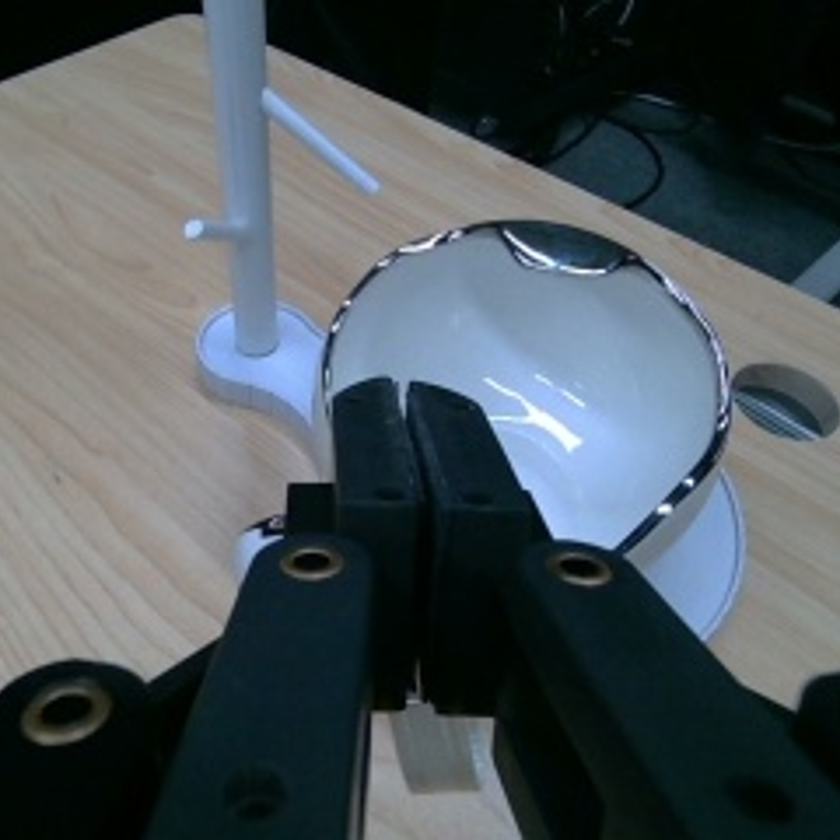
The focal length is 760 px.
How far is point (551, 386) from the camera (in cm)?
30.1
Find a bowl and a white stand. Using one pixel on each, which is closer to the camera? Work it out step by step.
Bowl: pixel (516, 313), depth ≈ 29.8 cm
White stand: pixel (260, 344), depth ≈ 35.7 cm
Compare the depths: 29.8 < 35.7
Answer: bowl
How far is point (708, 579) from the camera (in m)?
0.286
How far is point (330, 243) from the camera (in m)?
0.438
